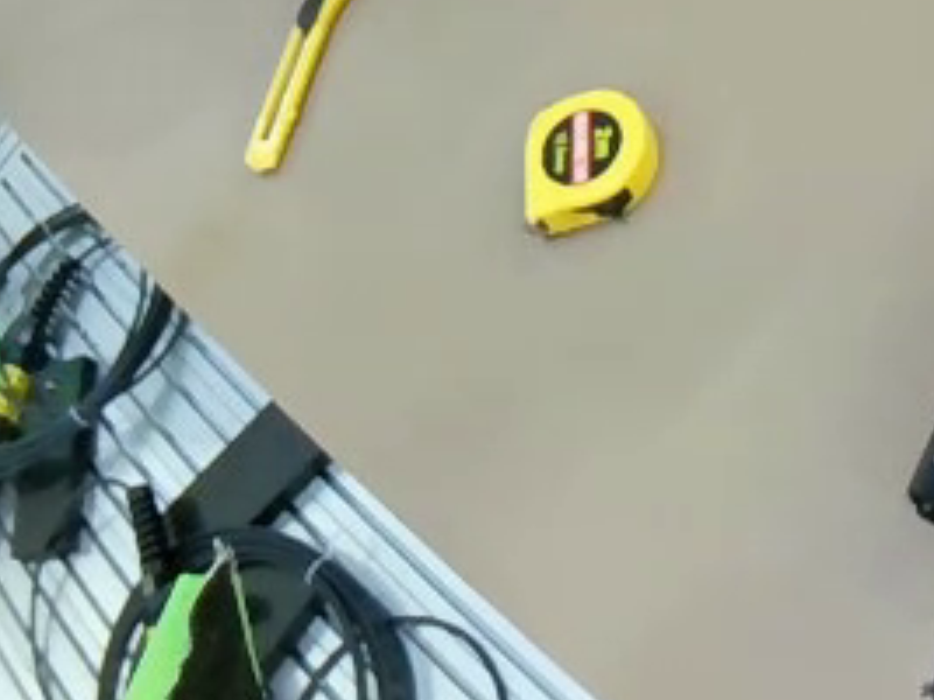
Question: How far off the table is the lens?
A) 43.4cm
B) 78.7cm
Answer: A

